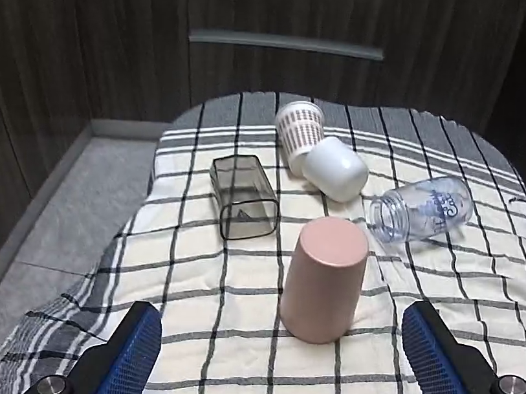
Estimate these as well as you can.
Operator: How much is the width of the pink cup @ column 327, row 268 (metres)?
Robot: I'd say 0.063 metres.
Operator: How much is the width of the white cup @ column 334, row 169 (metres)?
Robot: I'd say 0.081 metres.
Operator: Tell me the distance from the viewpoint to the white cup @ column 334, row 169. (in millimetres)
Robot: Somewhere near 485 millimetres.
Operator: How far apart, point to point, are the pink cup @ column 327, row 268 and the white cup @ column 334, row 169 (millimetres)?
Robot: approx 206 millimetres
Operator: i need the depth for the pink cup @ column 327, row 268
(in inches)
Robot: About 12.0 inches.
